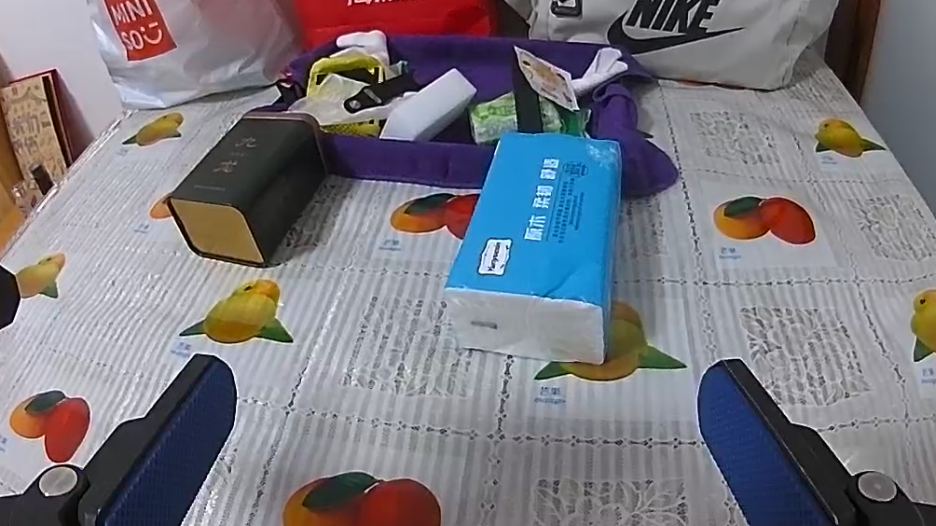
Q: gripper aperture needed for the blue tissue pack?
A: 3.4 inches
